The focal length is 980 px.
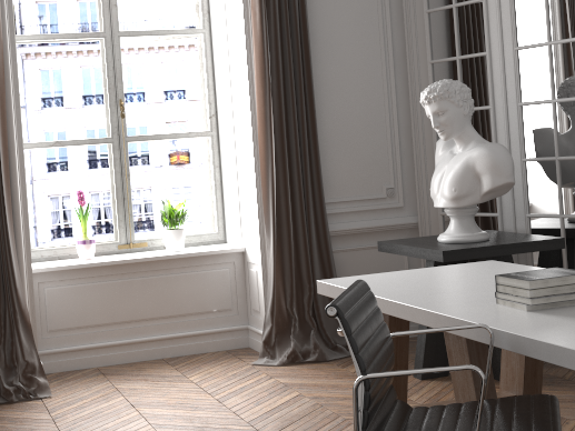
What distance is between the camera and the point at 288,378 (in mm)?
5845

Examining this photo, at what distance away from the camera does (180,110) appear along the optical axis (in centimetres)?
974

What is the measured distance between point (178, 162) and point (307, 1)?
3.62 m

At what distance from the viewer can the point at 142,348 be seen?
6523 millimetres

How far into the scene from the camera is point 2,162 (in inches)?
224

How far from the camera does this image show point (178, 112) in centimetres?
974

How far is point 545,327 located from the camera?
10.2 ft

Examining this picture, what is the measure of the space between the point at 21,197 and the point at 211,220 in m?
1.70

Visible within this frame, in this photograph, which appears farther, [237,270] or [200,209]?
[200,209]

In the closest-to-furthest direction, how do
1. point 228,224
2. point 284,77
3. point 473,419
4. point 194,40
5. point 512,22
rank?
point 473,419, point 512,22, point 284,77, point 228,224, point 194,40

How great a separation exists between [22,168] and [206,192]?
4.08 metres

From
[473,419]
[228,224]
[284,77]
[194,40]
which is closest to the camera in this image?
[473,419]

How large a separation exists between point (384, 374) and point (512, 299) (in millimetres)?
995

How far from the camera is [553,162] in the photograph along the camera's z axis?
19.2ft

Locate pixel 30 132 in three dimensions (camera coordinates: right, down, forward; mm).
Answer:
(-2480, -797, 9298)

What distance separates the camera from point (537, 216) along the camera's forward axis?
597cm

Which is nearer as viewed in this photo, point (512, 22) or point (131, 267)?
point (512, 22)

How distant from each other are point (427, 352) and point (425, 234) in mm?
1251

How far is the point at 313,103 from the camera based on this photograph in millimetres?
6383

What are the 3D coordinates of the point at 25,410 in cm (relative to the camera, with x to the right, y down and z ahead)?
(-145, 108, 540)

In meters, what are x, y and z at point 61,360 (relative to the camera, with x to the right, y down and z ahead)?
(-1.46, 0.94, 6.32)

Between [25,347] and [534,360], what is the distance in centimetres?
296

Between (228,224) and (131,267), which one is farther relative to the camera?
(228,224)
